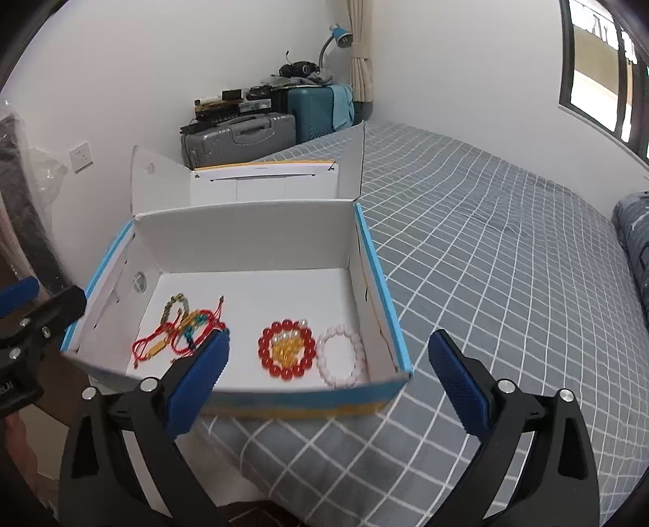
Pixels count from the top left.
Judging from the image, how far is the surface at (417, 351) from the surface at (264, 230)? Roughly 0.258 metres.
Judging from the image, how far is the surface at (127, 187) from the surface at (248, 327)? Roughly 0.915 metres.
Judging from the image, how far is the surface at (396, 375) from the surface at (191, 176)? Roughly 0.574 metres.
